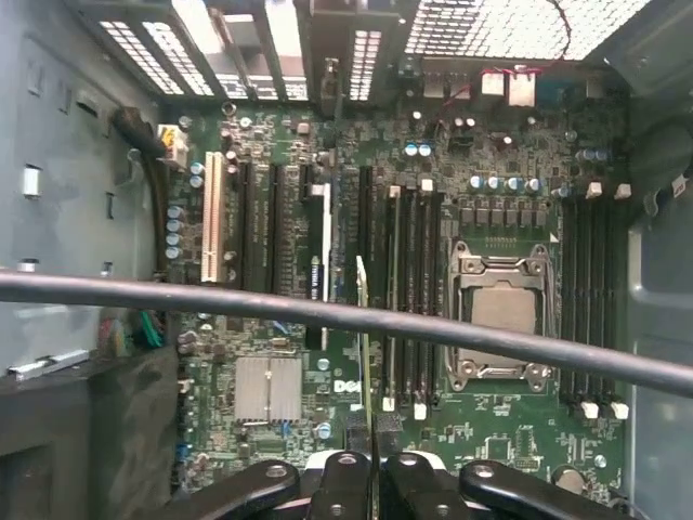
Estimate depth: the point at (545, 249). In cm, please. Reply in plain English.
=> Relative to the camera, the point at (545, 249) sits at a depth of 29.9cm.
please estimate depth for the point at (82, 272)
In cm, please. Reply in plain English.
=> Measured from the camera, the point at (82, 272) is 21.2cm away.
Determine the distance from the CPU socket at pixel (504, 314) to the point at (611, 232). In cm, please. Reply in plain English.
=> A string stretched from the CPU socket at pixel (504, 314) to the point at (611, 232) would measure 9.7cm.
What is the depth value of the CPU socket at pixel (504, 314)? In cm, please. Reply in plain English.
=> The CPU socket at pixel (504, 314) has a depth from the camera of 29.1cm.
